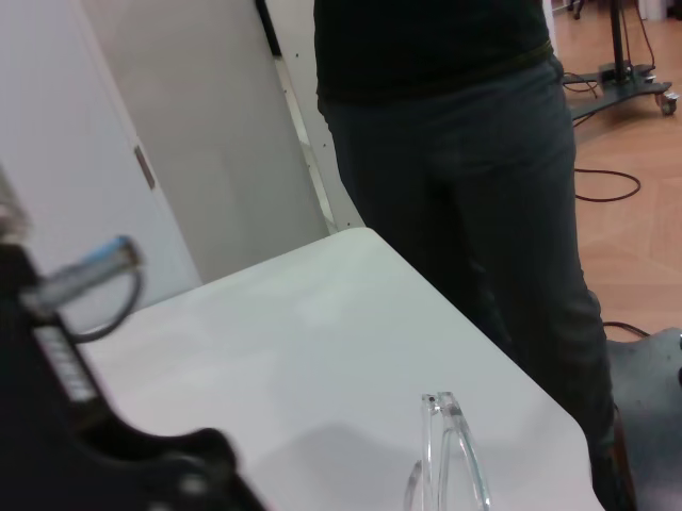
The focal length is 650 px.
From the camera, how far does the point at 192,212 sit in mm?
1634

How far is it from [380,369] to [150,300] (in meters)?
0.306

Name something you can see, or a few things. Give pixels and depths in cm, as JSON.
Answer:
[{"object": "person", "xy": [469, 160], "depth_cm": 84.3}]

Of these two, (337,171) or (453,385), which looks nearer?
(453,385)

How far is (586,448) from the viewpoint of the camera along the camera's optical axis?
1.166 feet

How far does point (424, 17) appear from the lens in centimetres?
76.0

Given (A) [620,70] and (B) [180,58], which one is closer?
(B) [180,58]

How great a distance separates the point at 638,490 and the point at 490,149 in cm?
60.4

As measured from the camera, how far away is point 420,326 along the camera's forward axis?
0.503 metres

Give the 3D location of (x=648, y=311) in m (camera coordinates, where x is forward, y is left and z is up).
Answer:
(1.592, -0.764, -0.128)

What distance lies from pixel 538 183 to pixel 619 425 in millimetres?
516

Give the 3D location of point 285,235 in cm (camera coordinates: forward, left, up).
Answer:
(176.1, 13.2, 6.2)

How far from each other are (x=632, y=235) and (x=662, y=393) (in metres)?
0.840

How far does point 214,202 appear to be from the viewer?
1650 mm

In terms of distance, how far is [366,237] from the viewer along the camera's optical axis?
67.7cm

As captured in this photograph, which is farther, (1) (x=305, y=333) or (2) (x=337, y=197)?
(2) (x=337, y=197)

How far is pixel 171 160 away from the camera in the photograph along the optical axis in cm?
157.3

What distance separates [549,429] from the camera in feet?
1.226
